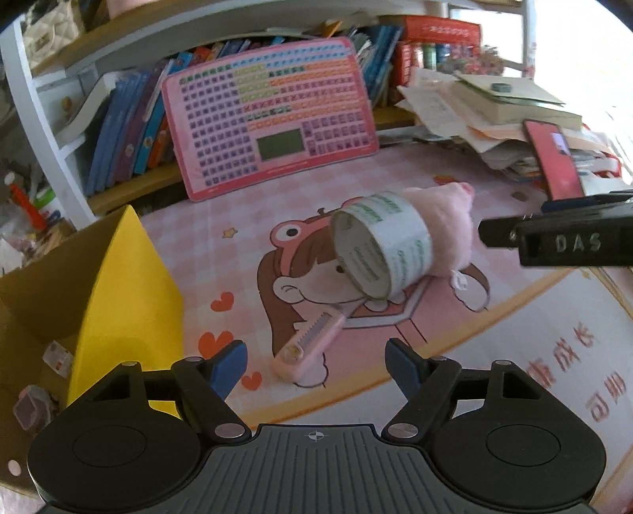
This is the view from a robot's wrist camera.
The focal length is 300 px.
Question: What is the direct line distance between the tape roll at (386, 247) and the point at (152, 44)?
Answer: Approximately 65.8 centimeters

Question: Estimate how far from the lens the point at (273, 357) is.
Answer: Approximately 22.7 centimeters

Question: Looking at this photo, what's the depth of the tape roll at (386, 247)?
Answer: Approximately 19.8 centimeters

